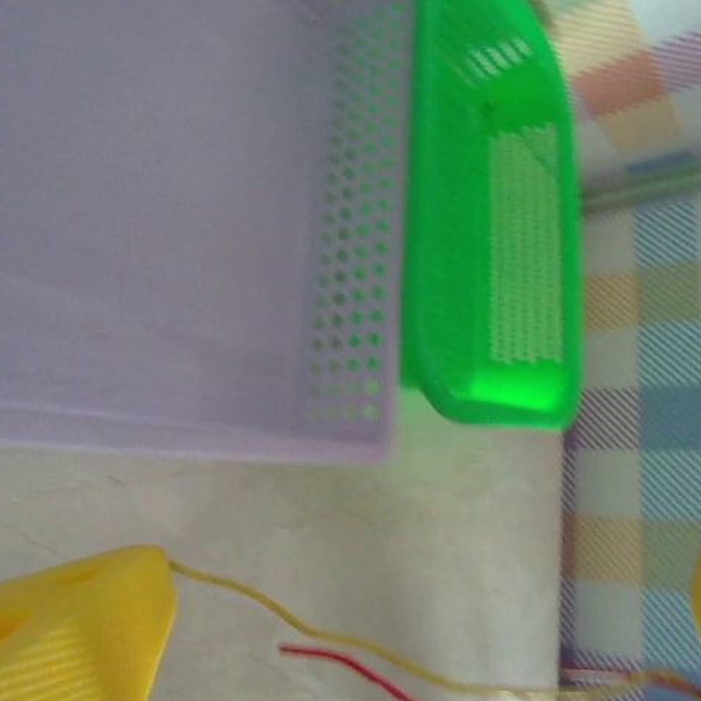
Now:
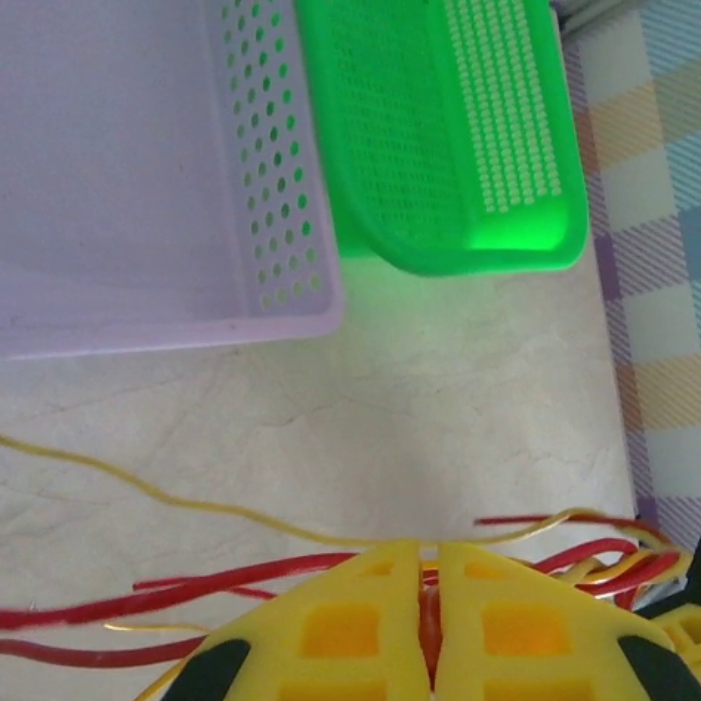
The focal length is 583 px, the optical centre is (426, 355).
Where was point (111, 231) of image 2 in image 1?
[200, 326]
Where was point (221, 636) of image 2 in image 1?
on the gripper
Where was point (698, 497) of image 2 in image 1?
[615, 654]
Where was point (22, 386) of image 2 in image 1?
[94, 456]
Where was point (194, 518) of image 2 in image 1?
[201, 608]
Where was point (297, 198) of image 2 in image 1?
[370, 334]
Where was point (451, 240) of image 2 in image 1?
[461, 381]
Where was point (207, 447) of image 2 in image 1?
[228, 539]
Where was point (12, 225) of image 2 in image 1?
[126, 308]
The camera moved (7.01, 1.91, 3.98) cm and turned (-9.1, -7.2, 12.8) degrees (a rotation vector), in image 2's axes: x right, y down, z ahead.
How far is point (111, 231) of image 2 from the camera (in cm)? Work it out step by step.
Match in image 1: (200, 326)
Lens distortion: small
With the camera's turn undone = (200, 326) rotated by (9.1, 7.2, -12.8) degrees = (267, 277)
Parallax in x = 267 - 111 = 156 px
Pixels from centre = 267 - 426 = -159 px
Depth = (focal length × move right - pixels from centre × move ahead) / parallax = (583 × 7.01 - (-159) × 3.98) / 156 = (4086.83 - (-632.82)) / 156 = 4719.65 / 156 = 30.3 cm
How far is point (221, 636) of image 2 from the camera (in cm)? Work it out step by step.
Match in image 1: it moves with the camera, so can't triangulate
Depth ≈ 6.5 cm
